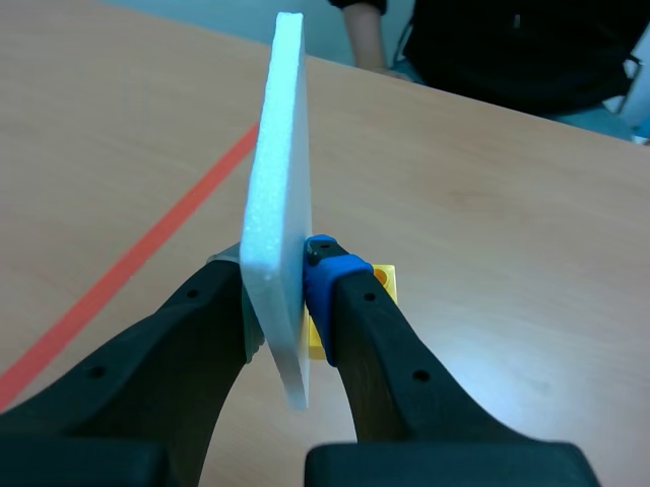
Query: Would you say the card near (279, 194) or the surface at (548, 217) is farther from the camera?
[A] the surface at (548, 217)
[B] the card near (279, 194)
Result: A
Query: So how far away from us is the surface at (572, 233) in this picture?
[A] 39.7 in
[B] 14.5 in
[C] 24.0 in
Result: B
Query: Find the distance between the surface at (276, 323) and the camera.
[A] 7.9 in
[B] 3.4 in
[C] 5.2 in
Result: B
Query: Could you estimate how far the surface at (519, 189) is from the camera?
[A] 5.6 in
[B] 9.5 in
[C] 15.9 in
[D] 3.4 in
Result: C
